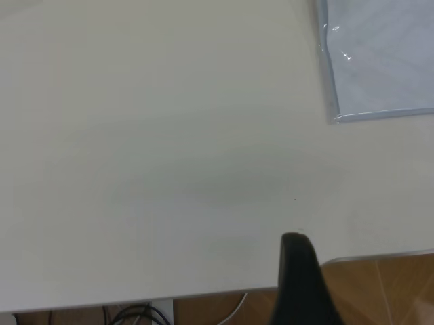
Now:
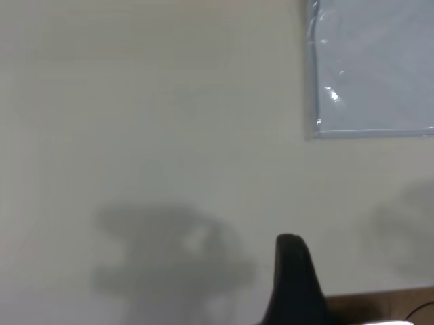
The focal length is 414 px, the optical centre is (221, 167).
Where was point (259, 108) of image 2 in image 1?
[283, 102]
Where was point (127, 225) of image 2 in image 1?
[173, 201]
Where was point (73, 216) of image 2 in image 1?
[127, 195]
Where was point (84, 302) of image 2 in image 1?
[135, 269]
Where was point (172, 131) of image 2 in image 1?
[209, 124]
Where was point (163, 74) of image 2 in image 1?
[200, 84]
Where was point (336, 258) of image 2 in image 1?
[371, 223]
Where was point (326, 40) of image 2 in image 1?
[336, 48]
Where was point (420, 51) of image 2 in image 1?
[423, 49]
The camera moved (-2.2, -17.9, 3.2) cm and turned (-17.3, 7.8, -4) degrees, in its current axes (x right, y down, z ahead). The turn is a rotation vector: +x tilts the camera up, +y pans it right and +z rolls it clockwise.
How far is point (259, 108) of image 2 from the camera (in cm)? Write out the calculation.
Same point in image 1: (283, 102)
Lens distortion: small
Without the rotation = (283, 102) rotated by (17.3, -7.8, 4) degrees = (238, -32)
Parallax in y = -32 − 108 = -140 px
Pixels from centre = -32 − 167 = -199 px
Depth = (focal length × move down − pixels from centre × move ahead) ÷ parallax = (414 × (-17.9) − (-199) × 3.2) ÷ (-140) = (-7410.6 − (-636.8)) ÷ (-140) = -6773.8 ÷ (-140) = 48.4 cm
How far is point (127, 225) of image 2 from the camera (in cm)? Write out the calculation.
Same point in image 1: (173, 201)
Lens distortion: small
Without the rotation = (173, 201) rotated by (17.3, -7.8, 4) degrees = (115, 68)
Parallax in y = 68 − 225 = -157 px
Pixels from centre = 68 − 167 = -99 px
Depth = (focal length × move down − pixels from centre × move ahead) ÷ parallax = (414 × (-17.9) − (-99) × 3.2) ÷ (-157) = (-7410.6 − (-316.8)) ÷ (-157) = -7093.8 ÷ (-157) = 45.2 cm
